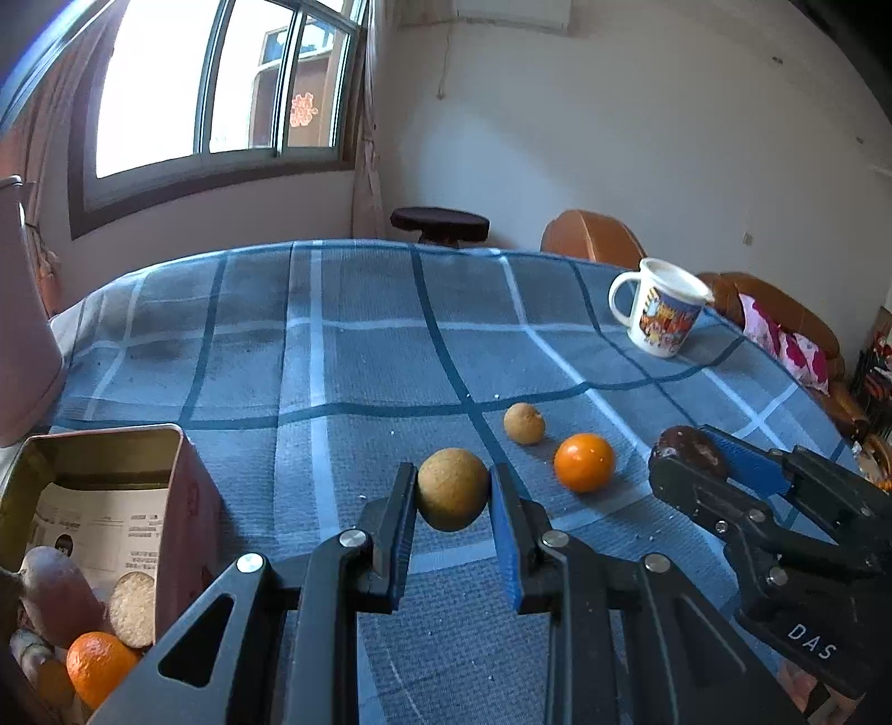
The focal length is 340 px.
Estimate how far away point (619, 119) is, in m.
1.59
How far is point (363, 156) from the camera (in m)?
1.88
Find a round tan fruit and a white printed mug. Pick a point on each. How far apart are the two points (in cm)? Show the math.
Round tan fruit: pixel (453, 479), depth ~ 10.5 cm
White printed mug: pixel (670, 298), depth ~ 30.9 cm
Offset across the image ~ 27.1 cm
Depth offset = 30.9 - 10.5 = 20.4 cm
Distance = sqrt(offset across the image**2 + depth offset**2) = sqrt(27.1**2 + 20.4**2) = 33.9 cm
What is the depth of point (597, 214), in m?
1.28
